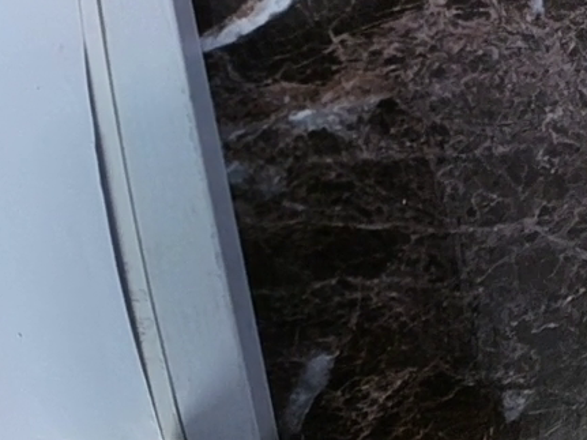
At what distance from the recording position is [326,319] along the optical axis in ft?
0.311

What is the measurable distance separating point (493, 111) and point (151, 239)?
0.238ft

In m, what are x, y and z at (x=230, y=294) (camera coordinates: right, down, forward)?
(-0.011, 0.014, 0.084)

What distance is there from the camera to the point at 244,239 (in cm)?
9.6

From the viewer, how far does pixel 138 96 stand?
83 millimetres

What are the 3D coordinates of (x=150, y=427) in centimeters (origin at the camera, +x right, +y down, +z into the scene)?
(-3.1, 4.6, 9.3)

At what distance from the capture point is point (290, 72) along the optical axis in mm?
92

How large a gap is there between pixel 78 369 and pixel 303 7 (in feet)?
0.309

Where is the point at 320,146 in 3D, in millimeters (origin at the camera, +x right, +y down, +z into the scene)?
(6, -15, 93)

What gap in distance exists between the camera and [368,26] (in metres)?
0.090

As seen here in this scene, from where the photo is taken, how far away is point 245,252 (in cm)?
9.6

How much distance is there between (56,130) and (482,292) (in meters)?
0.097

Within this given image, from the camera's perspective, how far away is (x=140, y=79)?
83mm

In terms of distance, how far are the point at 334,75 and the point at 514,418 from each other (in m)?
0.084

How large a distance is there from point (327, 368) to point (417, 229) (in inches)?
1.35

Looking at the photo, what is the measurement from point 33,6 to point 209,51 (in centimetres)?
4.6

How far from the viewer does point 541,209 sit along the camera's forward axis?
88 mm

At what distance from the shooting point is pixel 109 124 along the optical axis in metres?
0.088
